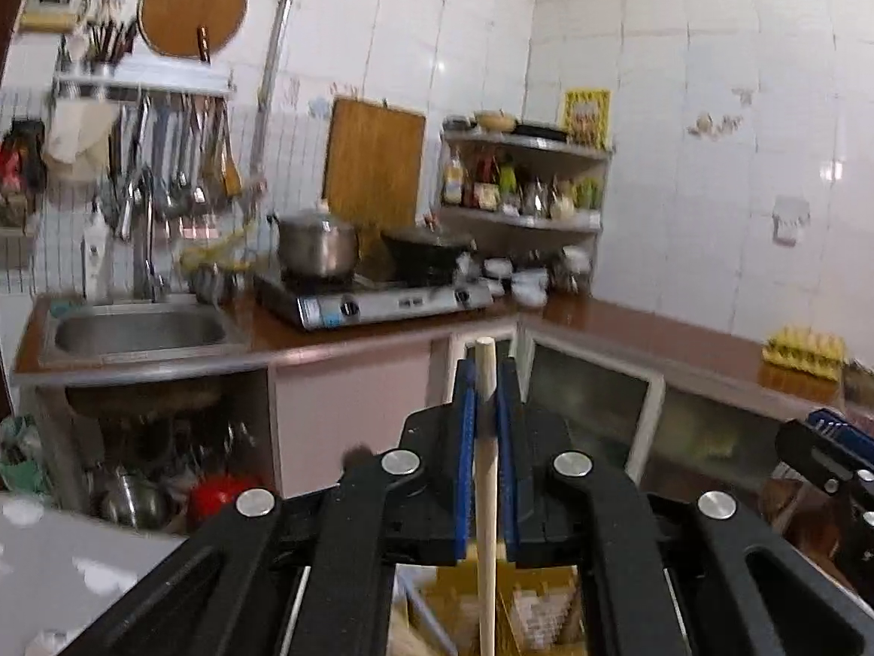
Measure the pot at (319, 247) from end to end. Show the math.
Real size ≈ 19.1 cm
Edges: (309, 211), (324, 279)
Size in the image = √((324 - 309)² + (279 - 211)²) = 70 px
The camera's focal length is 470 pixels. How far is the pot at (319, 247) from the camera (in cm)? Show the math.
Distance from the camera = focal length × real size / size in the image = 470 × 19.1 / 70 = 128.2 cm
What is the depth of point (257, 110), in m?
1.338
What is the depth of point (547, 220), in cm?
188.1
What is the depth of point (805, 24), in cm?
134.4
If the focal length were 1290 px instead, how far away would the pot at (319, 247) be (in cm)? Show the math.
Distance from the camera = focal length × real size / size in the image = 1290 × 19.1 / 70 = 352.0 cm
